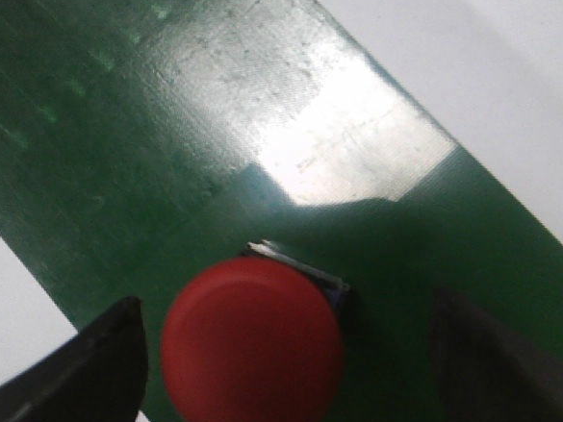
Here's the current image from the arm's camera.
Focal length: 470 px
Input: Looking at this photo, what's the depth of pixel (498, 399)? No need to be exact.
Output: Around 84 mm
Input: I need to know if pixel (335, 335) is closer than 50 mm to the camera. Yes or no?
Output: No
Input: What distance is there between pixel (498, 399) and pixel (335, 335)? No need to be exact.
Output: Around 36 mm
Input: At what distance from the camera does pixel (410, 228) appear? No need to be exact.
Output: Around 164 mm
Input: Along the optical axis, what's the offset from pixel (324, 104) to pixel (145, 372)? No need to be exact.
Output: Around -57 mm
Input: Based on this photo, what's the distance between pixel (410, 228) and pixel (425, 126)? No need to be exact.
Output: Around 36 mm
